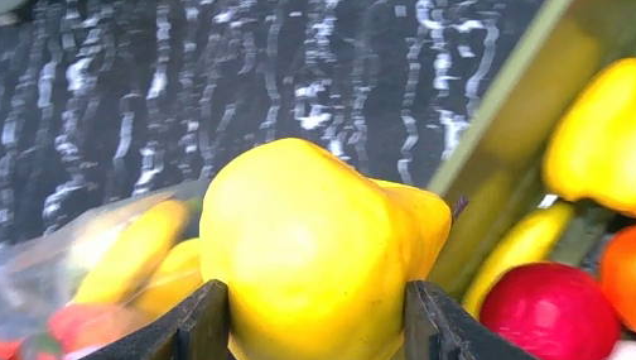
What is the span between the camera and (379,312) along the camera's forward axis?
0.442 ft

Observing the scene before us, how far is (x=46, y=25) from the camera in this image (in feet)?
2.240

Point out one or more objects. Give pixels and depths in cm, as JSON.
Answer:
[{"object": "yellow fruit", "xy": [312, 235], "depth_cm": 13.2}]

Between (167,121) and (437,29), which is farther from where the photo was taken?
(167,121)

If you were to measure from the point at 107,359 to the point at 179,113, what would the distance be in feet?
1.618

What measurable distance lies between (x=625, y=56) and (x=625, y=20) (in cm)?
3.3

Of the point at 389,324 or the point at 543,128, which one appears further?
the point at 543,128

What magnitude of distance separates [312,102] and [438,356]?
0.411 meters

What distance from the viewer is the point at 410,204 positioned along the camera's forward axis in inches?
6.46

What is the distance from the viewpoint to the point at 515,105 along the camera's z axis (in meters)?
0.259

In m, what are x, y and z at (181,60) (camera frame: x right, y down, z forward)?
(-0.137, -0.119, 0.571)

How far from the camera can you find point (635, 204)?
28.1 cm

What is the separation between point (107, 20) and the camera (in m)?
0.631

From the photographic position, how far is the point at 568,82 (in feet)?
0.979

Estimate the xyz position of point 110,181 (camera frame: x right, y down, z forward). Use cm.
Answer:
(-21.9, 0.2, 59.5)

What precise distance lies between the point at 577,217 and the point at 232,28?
362 mm

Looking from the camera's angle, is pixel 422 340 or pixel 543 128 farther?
pixel 543 128

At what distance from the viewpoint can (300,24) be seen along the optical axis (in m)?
0.507
